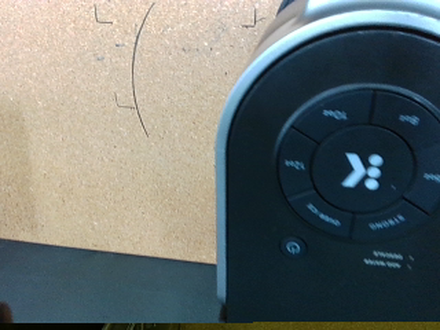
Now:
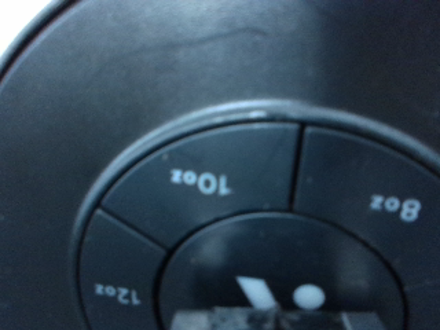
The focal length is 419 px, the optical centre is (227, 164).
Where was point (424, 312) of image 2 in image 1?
[424, 163]
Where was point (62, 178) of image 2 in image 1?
[275, 116]
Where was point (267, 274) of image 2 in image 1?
[358, 151]
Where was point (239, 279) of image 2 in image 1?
[346, 154]
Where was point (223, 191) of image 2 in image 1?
[344, 118]
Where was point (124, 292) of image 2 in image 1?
[297, 163]
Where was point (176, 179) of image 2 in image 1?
[325, 113]
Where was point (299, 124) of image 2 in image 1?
[375, 89]
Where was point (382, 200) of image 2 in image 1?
[407, 116]
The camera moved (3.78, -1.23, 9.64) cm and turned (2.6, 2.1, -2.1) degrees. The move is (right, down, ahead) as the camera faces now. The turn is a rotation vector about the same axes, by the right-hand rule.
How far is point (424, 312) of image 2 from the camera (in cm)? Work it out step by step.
In image 1: (424, 163)
Lens distortion: small
Without the rotation = (424, 163) rotated by (-2.6, -2.1, 2.1) degrees = (405, 189)
Shift in y = 189 - 312 = -123 px
Pixels from centre = 189 - 164 = 25 px
Depth = (focal length × move down - pixels from centre × move ahead) / shift = (419 × (-1.23) - 25 × 9.64) / (-123) = (-515.37 - 241) / (-123) = -756.37 / (-123) = 6.1 cm
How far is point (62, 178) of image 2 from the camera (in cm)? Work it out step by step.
In image 1: (275, 116)
Lens distortion: small
Without the rotation = (275, 116) rotated by (-2.6, -2.1, 2.1) degrees = (261, 137)
Shift in x = 261 - 62 = 199 px
Pixels from centre = 261 - 227 = 34 px
Depth = (focal length × move right - pixels from centre × move ahead) / shift = (419 × 3.78 - 34 × 9.64) / 199 = (1583.82 - 327.76) / 199 = 1256.06 / 199 = 6.3 cm
